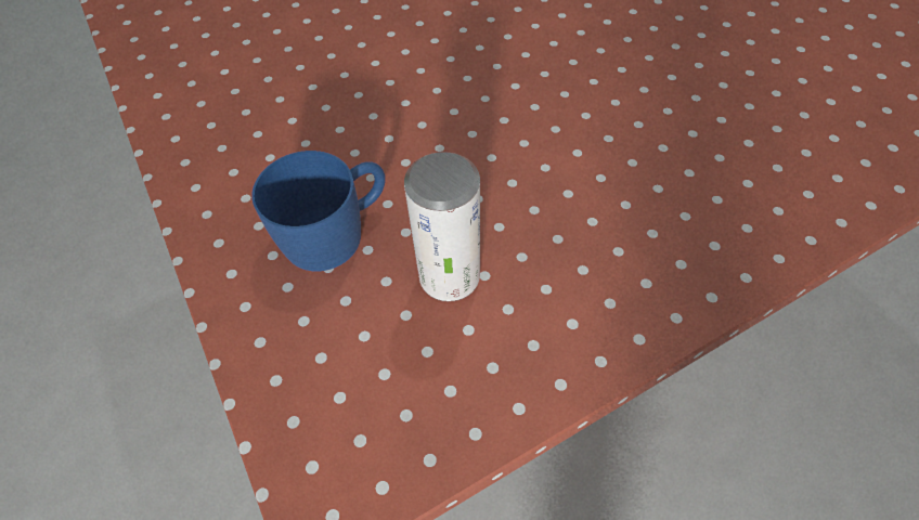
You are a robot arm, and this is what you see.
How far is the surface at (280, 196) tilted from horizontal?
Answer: 86°.
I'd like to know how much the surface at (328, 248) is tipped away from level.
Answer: 86°.
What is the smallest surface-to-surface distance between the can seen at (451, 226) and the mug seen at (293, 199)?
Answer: 0.058 meters.
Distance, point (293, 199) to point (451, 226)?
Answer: 0.198 meters.
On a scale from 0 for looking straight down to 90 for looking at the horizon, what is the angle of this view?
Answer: 33°.
